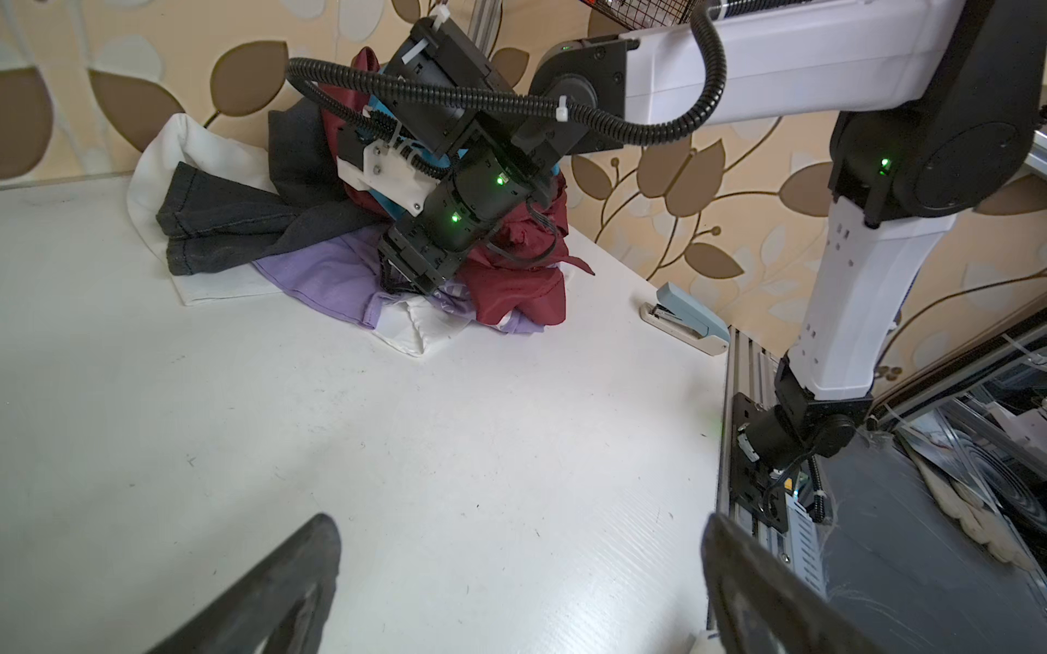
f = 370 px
length the stapler located at column 681, row 316 please
Measure in inches. Answer in JSON. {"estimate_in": 5.2}
In the actual world, the cloth located at column 227, row 223 is how far from the stapler located at column 681, row 316? Measure in inches. Answer in JSON. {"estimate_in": 23.7}
